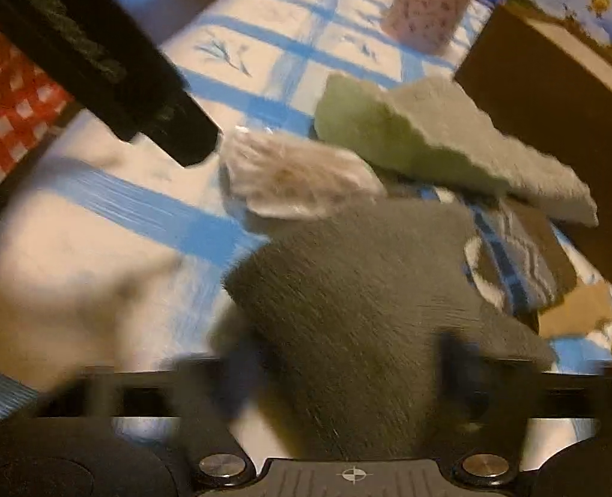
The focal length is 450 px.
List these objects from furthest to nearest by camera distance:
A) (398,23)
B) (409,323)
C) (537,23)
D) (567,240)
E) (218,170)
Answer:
(398,23), (537,23), (567,240), (218,170), (409,323)

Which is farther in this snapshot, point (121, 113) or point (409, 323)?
point (409, 323)

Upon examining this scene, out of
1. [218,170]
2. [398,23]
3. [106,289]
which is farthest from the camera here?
[398,23]

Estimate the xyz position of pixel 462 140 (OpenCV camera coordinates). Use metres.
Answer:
(0.097, -0.068, 0.263)

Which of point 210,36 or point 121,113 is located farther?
point 210,36

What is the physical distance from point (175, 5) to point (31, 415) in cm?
183.6

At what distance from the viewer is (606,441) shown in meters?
0.059

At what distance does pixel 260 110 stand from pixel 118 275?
158 millimetres

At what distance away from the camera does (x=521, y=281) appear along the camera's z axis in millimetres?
227

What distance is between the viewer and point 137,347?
166 millimetres

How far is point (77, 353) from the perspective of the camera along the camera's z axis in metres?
0.156

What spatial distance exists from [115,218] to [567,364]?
0.871 ft

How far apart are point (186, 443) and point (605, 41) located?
1.012 metres

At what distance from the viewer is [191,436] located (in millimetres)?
73

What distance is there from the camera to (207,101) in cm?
27.9

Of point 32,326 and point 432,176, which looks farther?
point 432,176

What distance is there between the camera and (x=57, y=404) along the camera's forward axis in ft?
0.266

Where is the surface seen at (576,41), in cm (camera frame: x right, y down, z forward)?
(32.8, -25.5, 43.6)

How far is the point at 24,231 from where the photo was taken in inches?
6.99

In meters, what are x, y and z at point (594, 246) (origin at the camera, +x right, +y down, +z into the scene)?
(0.228, 0.001, 0.305)

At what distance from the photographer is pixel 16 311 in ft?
0.509

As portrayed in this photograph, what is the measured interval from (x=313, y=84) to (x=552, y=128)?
19.0cm

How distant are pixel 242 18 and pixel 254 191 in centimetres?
24.3
